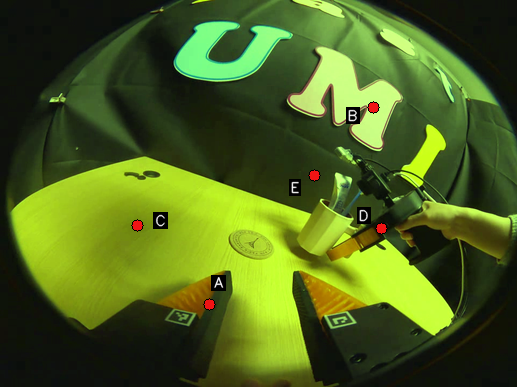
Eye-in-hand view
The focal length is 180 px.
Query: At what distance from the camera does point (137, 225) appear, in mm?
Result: 234
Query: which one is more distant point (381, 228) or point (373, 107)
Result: point (373, 107)
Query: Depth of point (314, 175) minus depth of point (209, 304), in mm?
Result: 437
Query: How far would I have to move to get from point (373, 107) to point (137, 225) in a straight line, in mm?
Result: 689
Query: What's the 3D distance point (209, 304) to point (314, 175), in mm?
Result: 506
